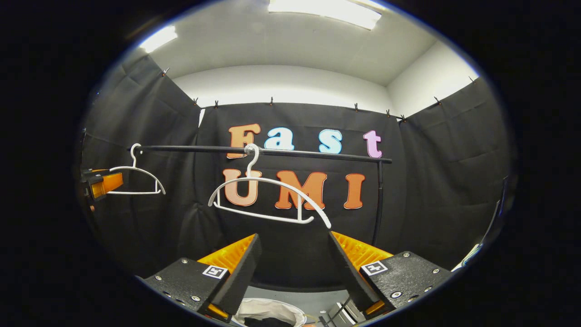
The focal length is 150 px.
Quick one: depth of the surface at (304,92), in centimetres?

205.5 centimetres

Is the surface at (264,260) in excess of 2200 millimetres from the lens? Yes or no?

No

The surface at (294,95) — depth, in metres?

2.034 metres

